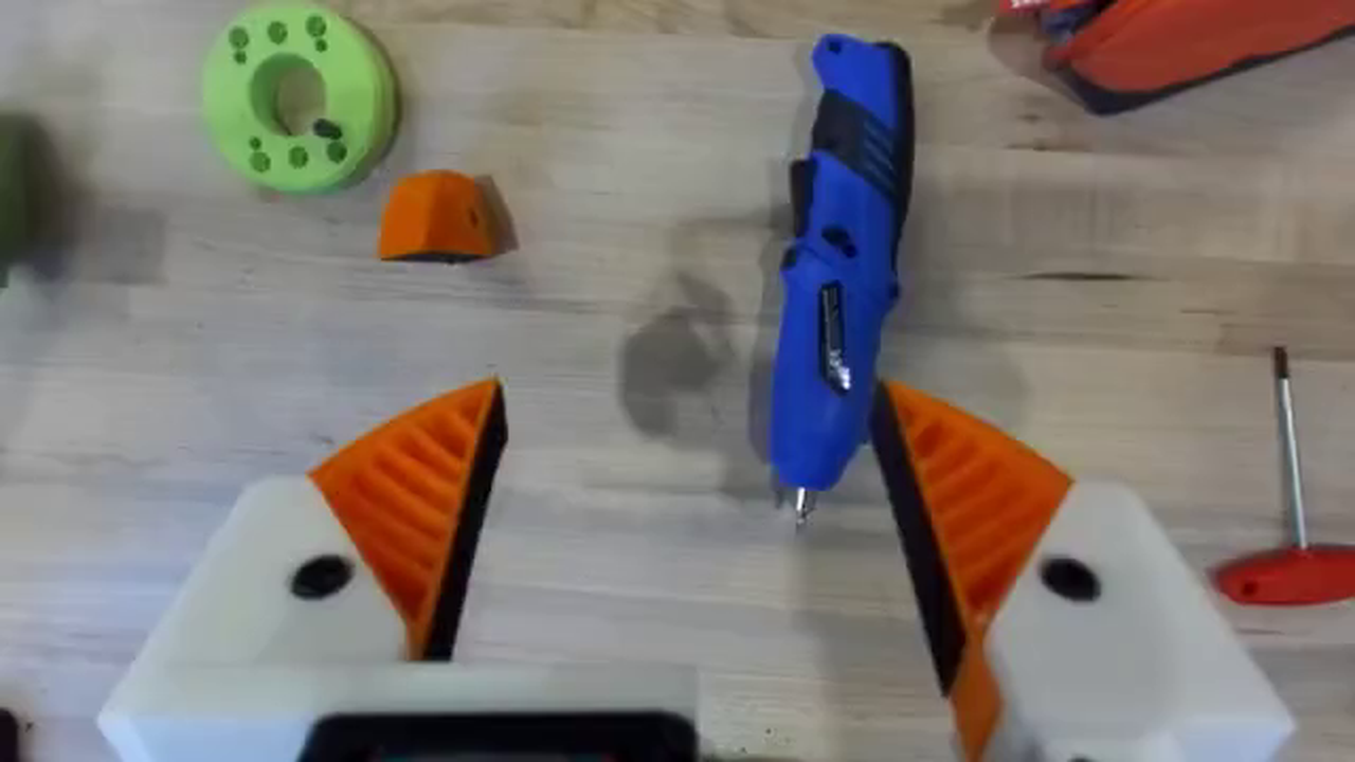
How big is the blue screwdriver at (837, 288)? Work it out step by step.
Real span ≈ 21.4 cm
Opposite edges: (812, 510), (866, 43)
Apparent span = √((866 - 812)² + (510 - 43)²) = 470 px
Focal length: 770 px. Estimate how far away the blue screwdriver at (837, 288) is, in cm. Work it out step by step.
Depth = focal length · real span / apparent span = 770 · 21.4 / 470 = 35.1 cm
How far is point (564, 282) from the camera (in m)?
0.387
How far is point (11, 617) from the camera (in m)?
0.429
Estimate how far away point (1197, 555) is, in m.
0.388
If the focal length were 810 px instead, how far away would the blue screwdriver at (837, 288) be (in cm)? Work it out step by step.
Depth = focal length · real span / apparent span = 810 · 21.4 / 470 = 36.9 cm
